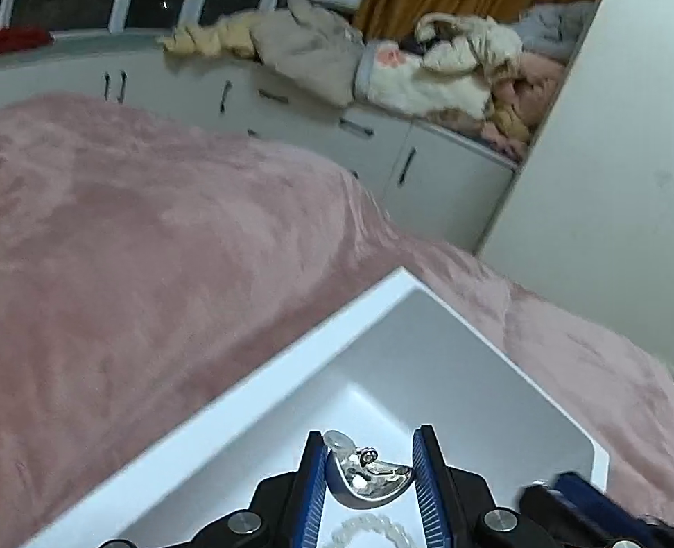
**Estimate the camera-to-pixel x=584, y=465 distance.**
21.3 cm

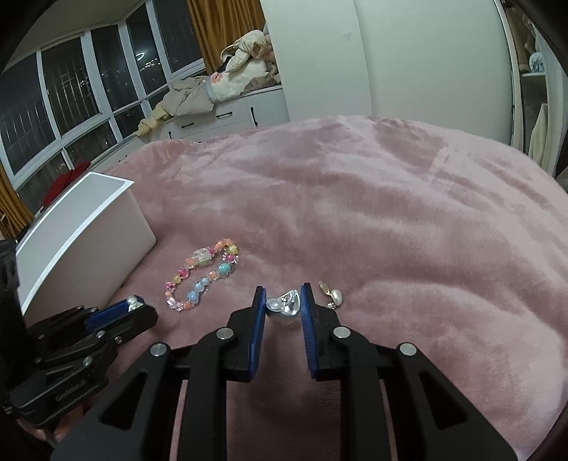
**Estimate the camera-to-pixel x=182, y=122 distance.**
139.0 cm

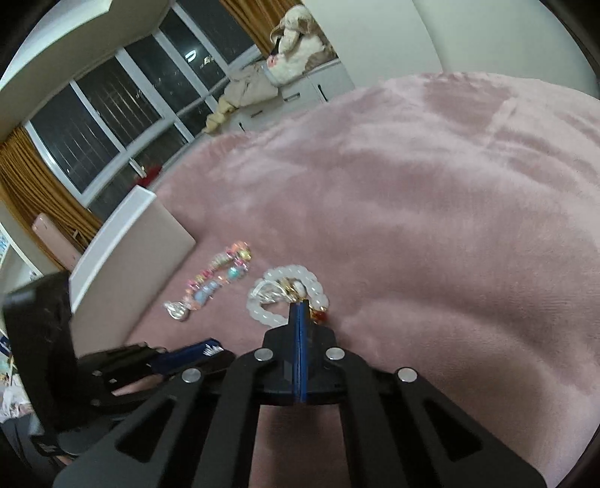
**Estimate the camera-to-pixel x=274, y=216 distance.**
21.1 cm

